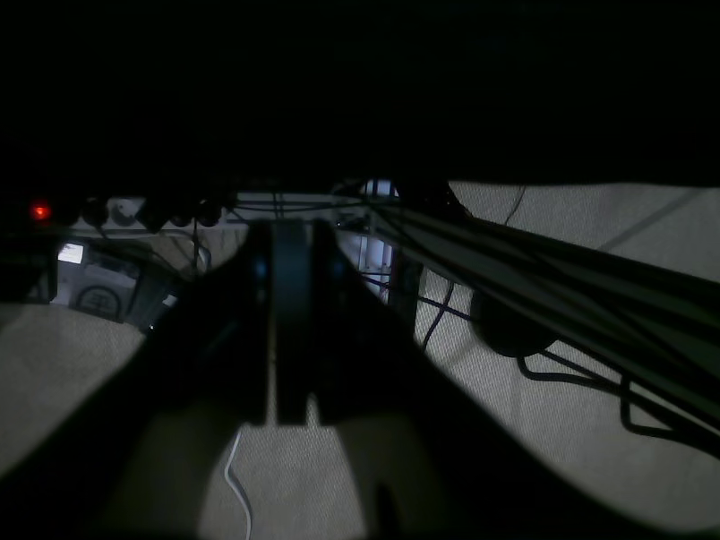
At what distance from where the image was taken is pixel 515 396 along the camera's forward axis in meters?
1.024

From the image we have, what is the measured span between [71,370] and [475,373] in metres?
0.737

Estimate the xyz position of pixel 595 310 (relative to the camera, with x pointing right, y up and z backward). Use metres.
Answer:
(0.150, -0.026, -0.340)

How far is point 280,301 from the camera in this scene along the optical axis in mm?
88

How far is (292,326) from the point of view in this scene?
88mm

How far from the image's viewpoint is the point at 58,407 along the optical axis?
2.430ft

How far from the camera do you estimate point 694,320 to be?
0.292m

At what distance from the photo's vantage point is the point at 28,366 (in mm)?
711

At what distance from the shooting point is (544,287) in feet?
1.229

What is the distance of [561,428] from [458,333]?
0.336 metres

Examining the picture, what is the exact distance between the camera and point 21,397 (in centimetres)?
71.9

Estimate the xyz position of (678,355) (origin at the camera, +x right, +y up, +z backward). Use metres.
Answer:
(0.172, -0.047, -0.293)

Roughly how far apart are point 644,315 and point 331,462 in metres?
0.791

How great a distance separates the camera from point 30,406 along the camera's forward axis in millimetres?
727

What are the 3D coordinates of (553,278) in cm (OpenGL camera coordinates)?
(13.5, -0.6, -36.9)
